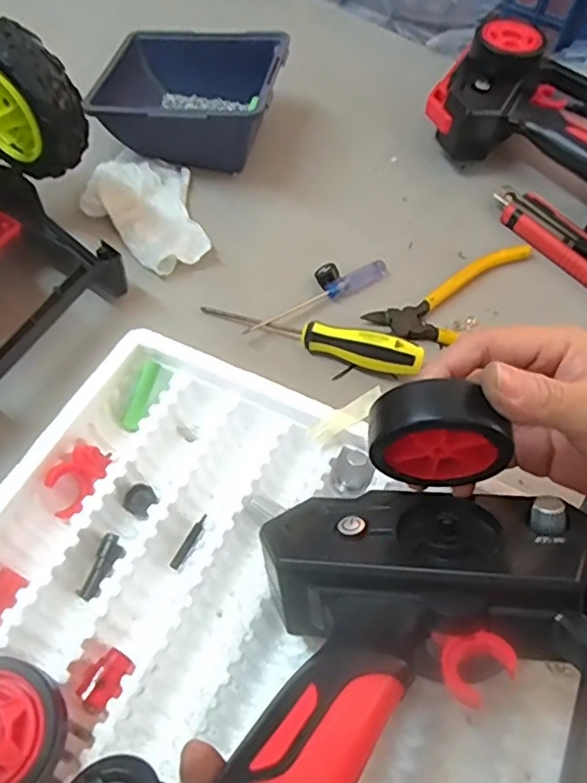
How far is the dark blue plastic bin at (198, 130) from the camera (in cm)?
50.2
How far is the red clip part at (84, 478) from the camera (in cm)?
33.9
